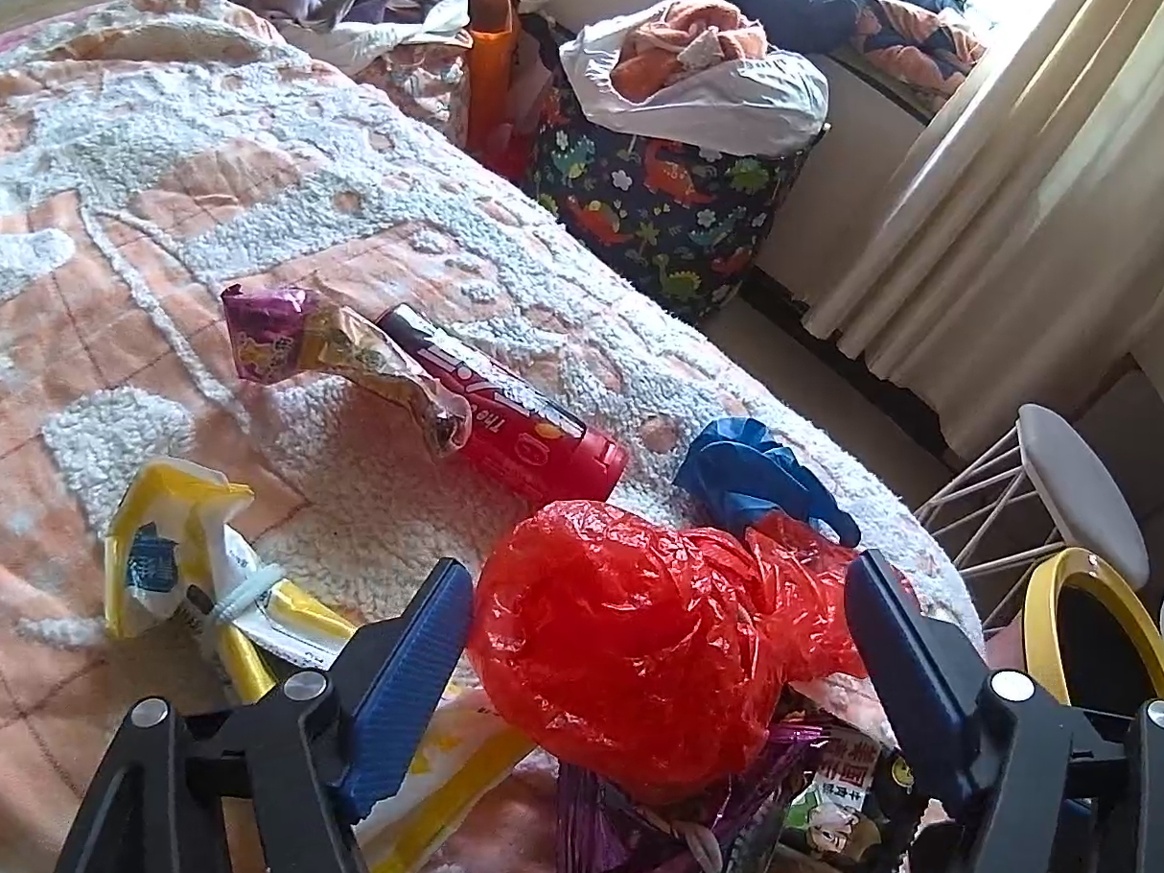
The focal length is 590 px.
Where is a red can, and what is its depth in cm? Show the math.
Position in the image: (532, 444)
Opposite edges: (462, 455), (515, 375)
Span in the image = sqrt((515 - 462)^2 + (455 - 375)^2) = 96 px
Actual span ≈ 2.9 cm
Depth = focal length * actual span / span in the image = 590 * 2.9 / 96 = 17.8 cm
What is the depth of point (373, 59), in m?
0.822
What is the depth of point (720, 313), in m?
1.330
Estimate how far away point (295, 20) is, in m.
0.710
